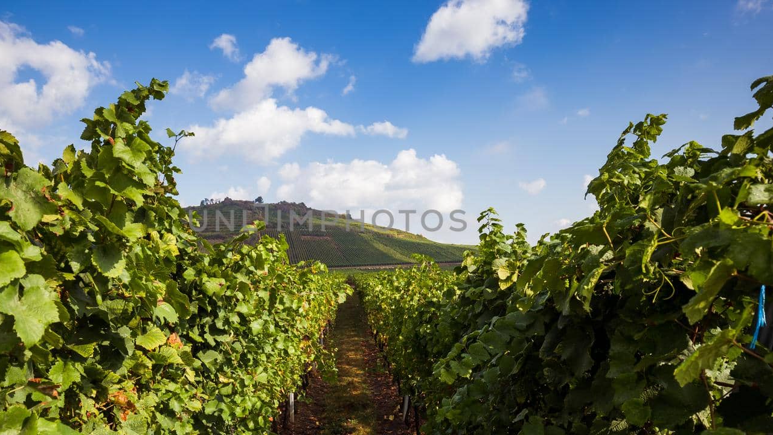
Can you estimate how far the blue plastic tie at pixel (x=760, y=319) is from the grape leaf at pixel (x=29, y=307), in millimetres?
Approx. 1339 millimeters
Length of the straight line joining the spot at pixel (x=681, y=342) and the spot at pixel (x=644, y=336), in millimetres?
Approx. 83 millimeters
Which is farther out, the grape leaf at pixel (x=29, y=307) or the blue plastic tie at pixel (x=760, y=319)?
The grape leaf
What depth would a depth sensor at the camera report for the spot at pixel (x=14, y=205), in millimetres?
Approx. 1064 millimeters
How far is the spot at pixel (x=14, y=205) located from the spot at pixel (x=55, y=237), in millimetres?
Approx. 305 millimeters
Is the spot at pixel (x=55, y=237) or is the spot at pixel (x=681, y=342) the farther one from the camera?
The spot at pixel (x=55, y=237)
